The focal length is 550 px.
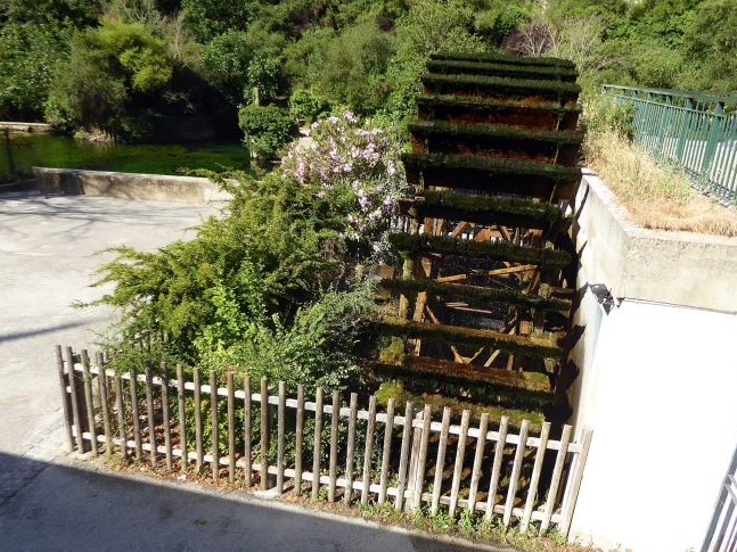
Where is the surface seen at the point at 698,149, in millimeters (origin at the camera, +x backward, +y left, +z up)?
(-5394, -3234, 1237)

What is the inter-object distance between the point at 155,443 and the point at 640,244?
387 centimetres

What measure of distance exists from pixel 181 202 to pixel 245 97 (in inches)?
721

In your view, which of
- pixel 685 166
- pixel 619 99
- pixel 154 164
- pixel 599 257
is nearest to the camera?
pixel 599 257

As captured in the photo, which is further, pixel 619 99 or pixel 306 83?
pixel 306 83

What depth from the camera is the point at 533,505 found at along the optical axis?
402 cm

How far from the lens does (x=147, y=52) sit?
85.2 ft

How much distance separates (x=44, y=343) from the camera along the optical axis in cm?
606

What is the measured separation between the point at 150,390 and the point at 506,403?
389cm

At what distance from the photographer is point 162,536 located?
376 cm

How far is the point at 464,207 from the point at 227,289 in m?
2.48

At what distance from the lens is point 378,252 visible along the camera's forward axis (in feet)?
27.9

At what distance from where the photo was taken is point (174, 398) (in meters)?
4.67

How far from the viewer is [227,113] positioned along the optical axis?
29.7 meters

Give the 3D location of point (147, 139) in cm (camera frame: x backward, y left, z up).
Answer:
(-2677, 1058, 654)

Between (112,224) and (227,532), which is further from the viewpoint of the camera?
(112,224)

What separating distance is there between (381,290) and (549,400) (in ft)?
9.26

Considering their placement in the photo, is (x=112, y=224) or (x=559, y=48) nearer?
(x=112, y=224)

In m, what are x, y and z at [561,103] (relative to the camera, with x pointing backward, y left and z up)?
(-6.36, -2.21, 1.99)

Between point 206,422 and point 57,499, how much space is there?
1125mm

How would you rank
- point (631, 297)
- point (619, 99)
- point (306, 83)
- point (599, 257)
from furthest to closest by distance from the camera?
point (306, 83)
point (619, 99)
point (599, 257)
point (631, 297)

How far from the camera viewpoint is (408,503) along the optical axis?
4154mm

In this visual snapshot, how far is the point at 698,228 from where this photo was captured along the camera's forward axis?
376 centimetres
